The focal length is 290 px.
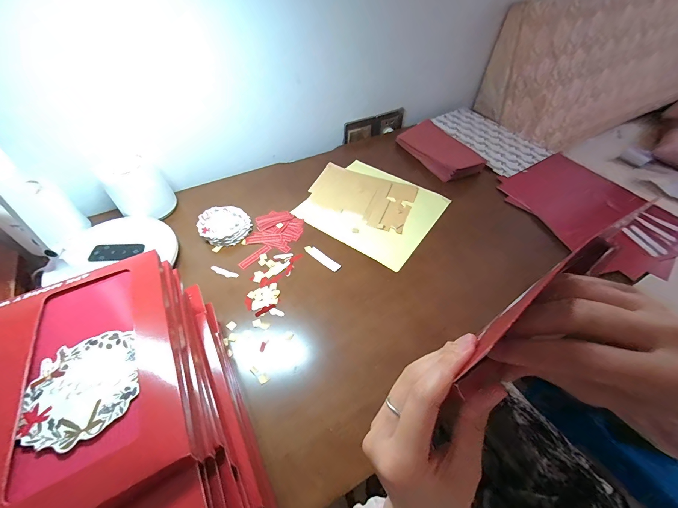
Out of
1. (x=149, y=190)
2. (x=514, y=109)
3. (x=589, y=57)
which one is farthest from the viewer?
(x=589, y=57)

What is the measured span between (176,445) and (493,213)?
1.918 ft

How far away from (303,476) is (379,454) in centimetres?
15.8

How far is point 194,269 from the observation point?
446 millimetres

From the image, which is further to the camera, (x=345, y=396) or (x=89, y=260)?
(x=89, y=260)

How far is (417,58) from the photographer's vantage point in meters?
0.709

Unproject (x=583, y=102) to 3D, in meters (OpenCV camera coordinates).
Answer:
(1.050, -0.652, 1.258)

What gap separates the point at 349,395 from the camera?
13.27 inches

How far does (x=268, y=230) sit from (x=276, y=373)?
0.792 feet

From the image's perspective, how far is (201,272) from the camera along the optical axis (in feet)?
1.451

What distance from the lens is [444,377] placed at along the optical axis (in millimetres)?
170

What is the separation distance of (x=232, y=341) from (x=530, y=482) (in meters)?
0.483

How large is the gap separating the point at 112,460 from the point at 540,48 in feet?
3.440

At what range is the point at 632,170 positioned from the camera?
157.3 centimetres

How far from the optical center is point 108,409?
16.4cm

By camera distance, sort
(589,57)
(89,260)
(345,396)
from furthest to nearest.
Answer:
(589,57)
(89,260)
(345,396)

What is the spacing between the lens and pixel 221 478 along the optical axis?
0.618ft

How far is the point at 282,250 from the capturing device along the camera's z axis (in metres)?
0.474

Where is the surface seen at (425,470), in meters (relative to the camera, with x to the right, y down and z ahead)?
(0.047, 0.119, 0.161)

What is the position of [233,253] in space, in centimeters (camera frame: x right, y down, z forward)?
(-16.9, -0.2, 47.1)

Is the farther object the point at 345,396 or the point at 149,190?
the point at 149,190

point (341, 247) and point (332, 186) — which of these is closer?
point (341, 247)

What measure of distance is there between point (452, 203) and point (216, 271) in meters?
0.442
